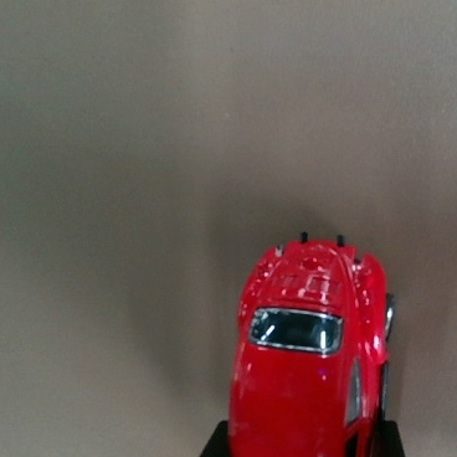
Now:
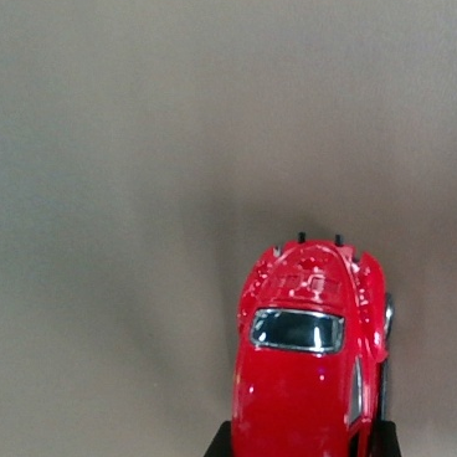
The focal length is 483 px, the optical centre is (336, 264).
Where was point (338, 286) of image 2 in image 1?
moved
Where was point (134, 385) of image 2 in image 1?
[197, 114]
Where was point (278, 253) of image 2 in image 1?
moved
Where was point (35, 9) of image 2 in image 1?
out of view
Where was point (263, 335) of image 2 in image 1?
moved
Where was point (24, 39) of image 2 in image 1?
out of view
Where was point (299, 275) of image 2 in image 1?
moved
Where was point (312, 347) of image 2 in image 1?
moved
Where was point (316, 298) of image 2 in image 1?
moved
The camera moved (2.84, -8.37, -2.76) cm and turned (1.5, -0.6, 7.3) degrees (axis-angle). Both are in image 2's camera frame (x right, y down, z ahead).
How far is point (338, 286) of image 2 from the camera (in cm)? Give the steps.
Same point in image 1: it moved, so can't triangulate
Estimated depth: about 12.5 cm
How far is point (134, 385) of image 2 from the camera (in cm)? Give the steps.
Same point in image 1: (197, 114)
Lens distortion: small
Without the rotation = (197, 114) rotated by (-1.5, 0.6, -7.3) degrees = (187, 146)
Shift in y = 146 - 385 = -239 px
Pixels from centre = 146 - 264 = -118 px
Depth = (focal length * move down - pixels from centre * move ahead) / shift = (483 * (-8.37) - (-118) * (-2.76)) / (-239) = (-4042.71 - 325.68) / (-239) = -4368.39 / (-239) = 18.3 cm
